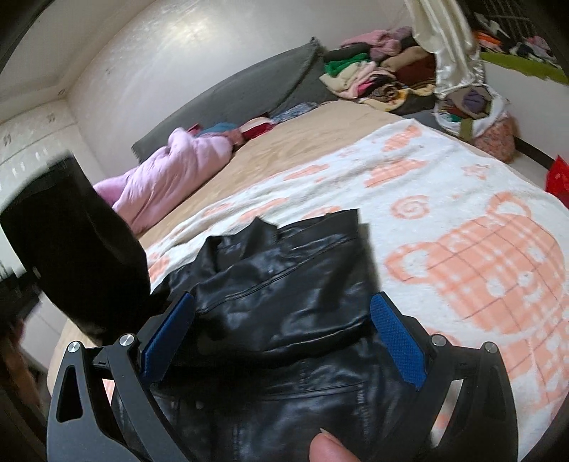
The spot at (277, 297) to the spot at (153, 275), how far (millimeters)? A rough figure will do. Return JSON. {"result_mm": 440}
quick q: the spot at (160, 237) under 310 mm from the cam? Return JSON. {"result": false}
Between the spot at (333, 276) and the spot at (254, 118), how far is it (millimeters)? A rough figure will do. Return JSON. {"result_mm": 1832}
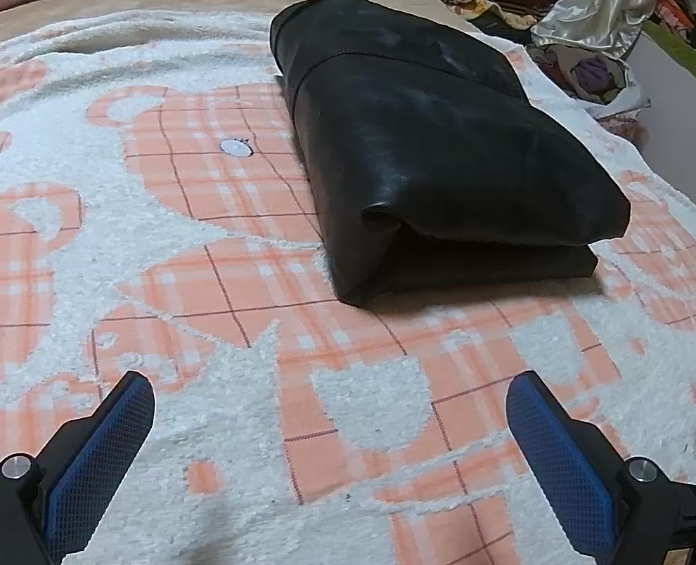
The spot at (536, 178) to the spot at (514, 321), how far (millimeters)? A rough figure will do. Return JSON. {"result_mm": 90}
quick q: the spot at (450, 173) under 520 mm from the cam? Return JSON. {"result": true}
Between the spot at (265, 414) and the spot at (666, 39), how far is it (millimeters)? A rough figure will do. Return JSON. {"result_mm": 2079}
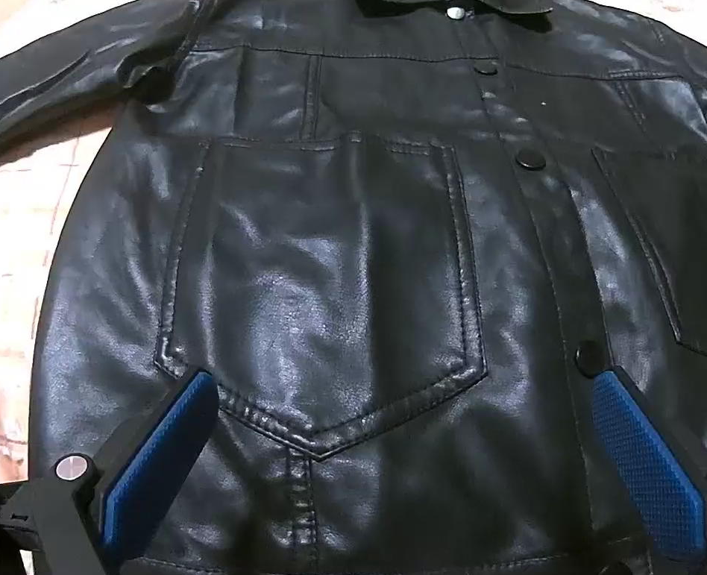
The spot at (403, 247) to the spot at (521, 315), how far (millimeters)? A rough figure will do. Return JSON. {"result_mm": 57}
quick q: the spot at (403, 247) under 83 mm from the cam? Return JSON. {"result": false}
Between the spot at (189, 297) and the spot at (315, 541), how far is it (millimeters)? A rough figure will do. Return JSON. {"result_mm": 102}
